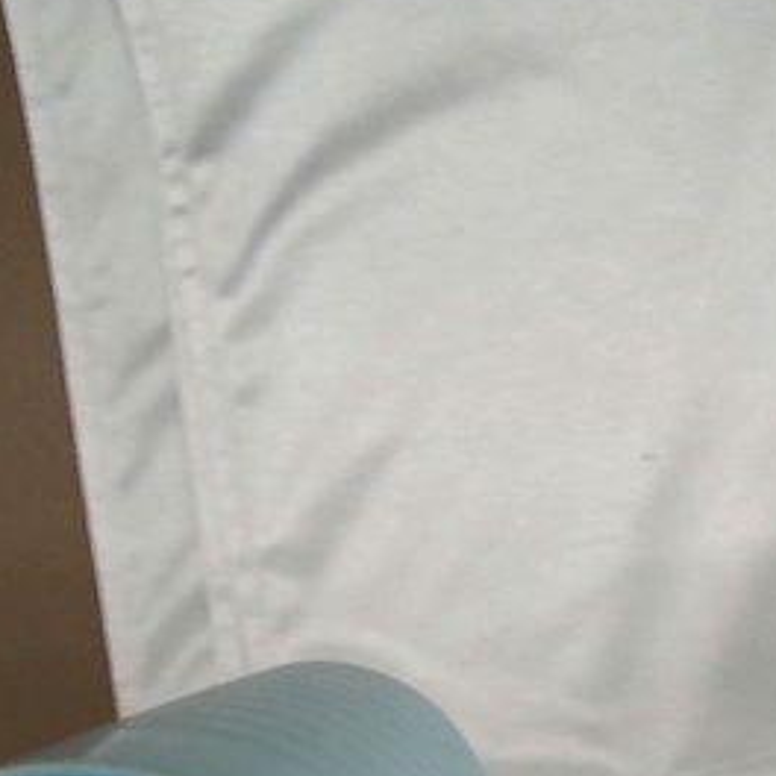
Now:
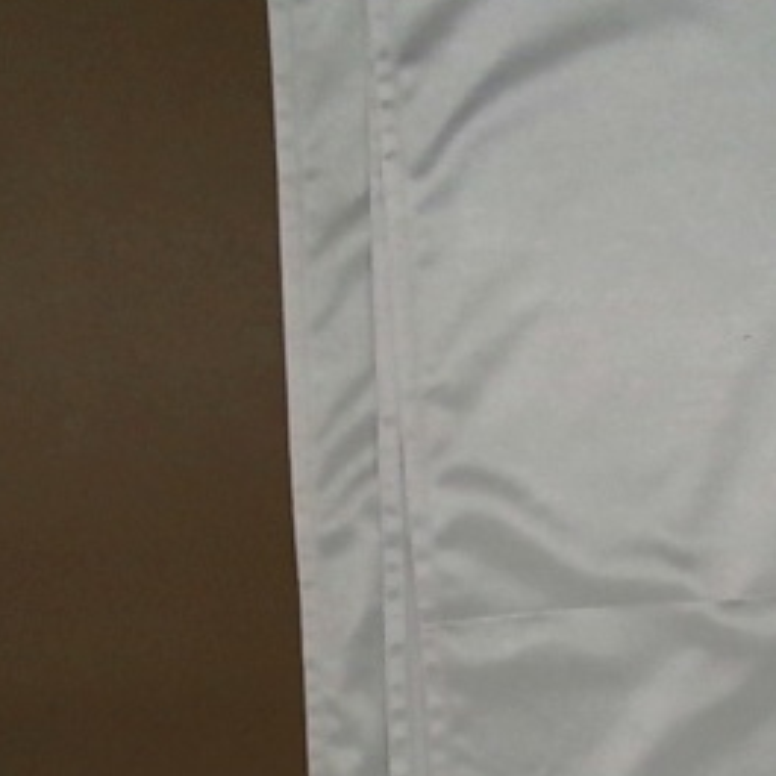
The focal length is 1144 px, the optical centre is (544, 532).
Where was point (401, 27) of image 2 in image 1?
[188, 115]
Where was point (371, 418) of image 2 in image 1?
[200, 592]
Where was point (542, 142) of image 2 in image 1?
[374, 240]
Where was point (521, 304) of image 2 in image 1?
[368, 438]
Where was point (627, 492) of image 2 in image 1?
[521, 656]
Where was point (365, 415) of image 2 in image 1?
[192, 589]
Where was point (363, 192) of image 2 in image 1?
[162, 319]
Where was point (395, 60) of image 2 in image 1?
[184, 155]
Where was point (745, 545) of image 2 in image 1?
[671, 708]
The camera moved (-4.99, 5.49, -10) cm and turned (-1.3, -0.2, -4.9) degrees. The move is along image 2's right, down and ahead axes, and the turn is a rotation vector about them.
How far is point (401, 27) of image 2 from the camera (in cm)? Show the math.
In image 1: (188, 115)
Lens distortion: small
With the camera's turn undone = (188, 115) rotated by (1.3, 0.2, 4.9) degrees = (228, 57)
Disparity in x = 228 - 401 = -173 px
Pixels from centre = 228 - 544 = -316 px
Depth = (focal length * move right - pixels from centre * move ahead) / disparity = (1144 * (-4.99) - (-316) * (-10)) / (-173) = (-5708.56 - 3160) / (-173) = -8868.56 / (-173) = 51.3 cm
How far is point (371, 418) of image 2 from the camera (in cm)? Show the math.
In image 1: (200, 592)
Lens distortion: small
With the camera's turn undone = (200, 592) rotated by (1.3, 0.2, 4.9) degrees = (202, 537)
Disparity in x = 202 - 371 = -169 px
Pixels from centre = 202 - 544 = -342 px
Depth = (focal length * move right - pixels from centre * move ahead) / disparity = (1144 * (-4.99) - (-342) * (-10)) / (-169) = (-5708.56 - 3420) / (-169) = -9128.56 / (-169) = 54.0 cm
